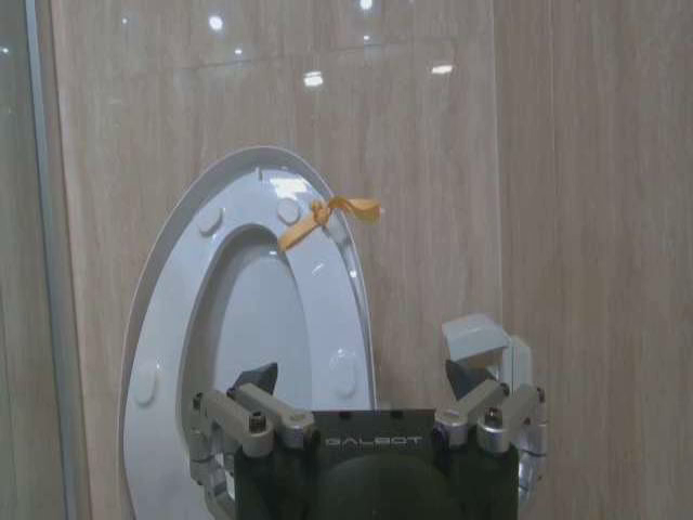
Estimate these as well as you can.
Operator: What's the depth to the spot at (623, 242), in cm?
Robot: 38.3 cm
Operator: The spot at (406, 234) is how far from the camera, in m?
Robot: 0.803 m
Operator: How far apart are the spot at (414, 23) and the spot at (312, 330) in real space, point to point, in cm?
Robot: 60.2 cm
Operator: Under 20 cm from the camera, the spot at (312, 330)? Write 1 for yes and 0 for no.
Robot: 0
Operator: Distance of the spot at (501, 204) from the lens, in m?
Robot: 0.763 m
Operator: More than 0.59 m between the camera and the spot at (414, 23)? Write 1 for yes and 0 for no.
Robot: 1
